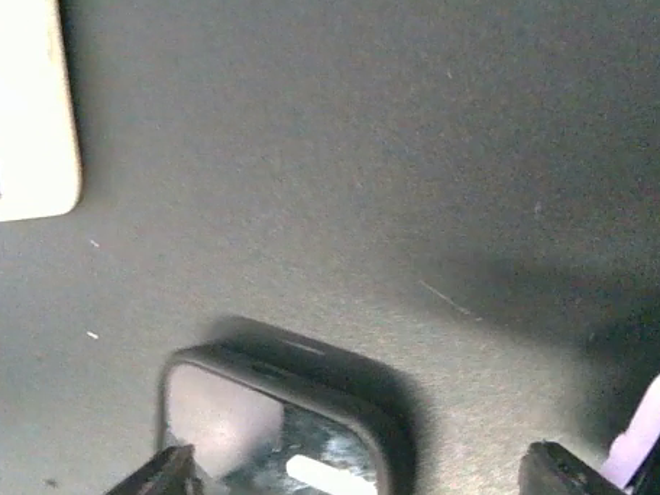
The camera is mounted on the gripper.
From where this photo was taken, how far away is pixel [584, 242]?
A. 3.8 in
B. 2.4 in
A
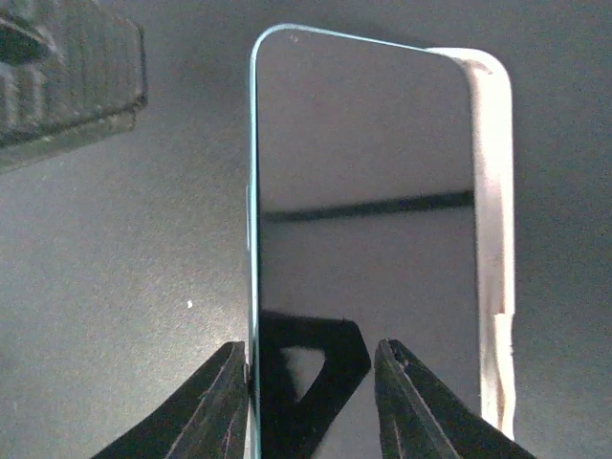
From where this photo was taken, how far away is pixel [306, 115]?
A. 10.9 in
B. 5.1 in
B
